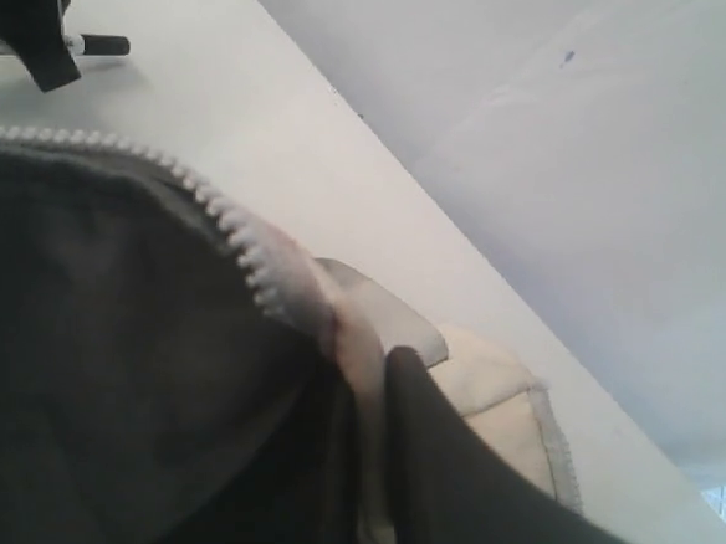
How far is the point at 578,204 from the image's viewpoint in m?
0.593

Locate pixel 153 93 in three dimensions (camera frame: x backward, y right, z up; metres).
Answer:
(-0.474, -0.164, 0.140)

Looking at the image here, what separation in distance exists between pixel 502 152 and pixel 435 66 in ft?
0.351

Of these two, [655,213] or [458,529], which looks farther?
[655,213]

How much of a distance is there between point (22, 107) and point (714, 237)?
0.560 metres

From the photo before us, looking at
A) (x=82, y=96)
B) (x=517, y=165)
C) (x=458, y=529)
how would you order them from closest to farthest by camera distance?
1. (x=458, y=529)
2. (x=82, y=96)
3. (x=517, y=165)

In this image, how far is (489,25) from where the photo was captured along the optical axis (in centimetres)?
55.0

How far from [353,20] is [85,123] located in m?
0.305

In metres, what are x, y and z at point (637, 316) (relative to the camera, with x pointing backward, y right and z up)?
(-0.627, 0.275, -0.044)

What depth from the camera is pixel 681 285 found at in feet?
1.923

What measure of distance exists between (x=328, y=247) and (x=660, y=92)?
0.991 feet

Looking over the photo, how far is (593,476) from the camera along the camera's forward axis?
1.827 ft

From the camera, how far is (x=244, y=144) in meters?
0.505

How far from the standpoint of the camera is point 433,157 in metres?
0.646

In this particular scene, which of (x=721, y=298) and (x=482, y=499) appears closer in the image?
(x=482, y=499)

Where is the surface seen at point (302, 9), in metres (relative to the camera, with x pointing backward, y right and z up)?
(-0.637, -0.064, 0.277)

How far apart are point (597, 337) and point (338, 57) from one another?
1.327 ft

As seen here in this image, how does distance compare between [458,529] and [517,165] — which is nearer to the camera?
[458,529]

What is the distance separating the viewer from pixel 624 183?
56.1cm

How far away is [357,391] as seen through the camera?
0.100 metres

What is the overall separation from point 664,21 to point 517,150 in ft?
0.536

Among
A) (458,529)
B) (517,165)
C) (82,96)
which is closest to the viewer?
(458,529)

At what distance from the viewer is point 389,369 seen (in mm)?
107
